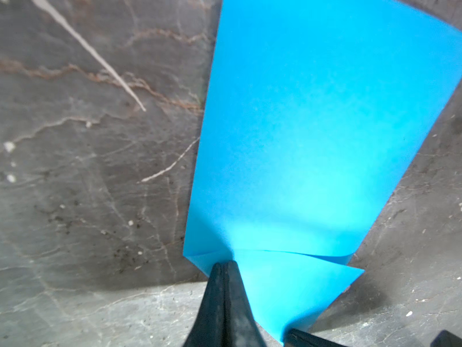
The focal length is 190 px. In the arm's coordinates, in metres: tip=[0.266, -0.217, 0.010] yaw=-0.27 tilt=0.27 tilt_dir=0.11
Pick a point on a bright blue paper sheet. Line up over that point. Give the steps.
Bright blue paper sheet: pixel (333, 78)
Where the gripper would land: (221, 271)
Error right in the image ≈ 0.044 m
Error up in the image ≈ 0.083 m
Image right, in the arm's axes = (cos(yaw), sin(yaw)) = (cos(-0.27), sin(-0.27)) = (0.964, -0.267)
Image up, in the arm's axes = (-sin(yaw), cos(yaw)) = (0.267, 0.964)
Move = error right × image right + error up × image up = 0.044 × (0.964, -0.267) + 0.083 × (0.267, 0.964) = (0.065, 0.068) m
Goal = tip + move = (0.266, -0.217) + (0.065, 0.068) = (0.331, -0.149) m
Distance to move = √(0.065² + 0.068²) = 0.094 m
Lined up already (within 0.02 m)? 0.094 ≥ 0.02, so no
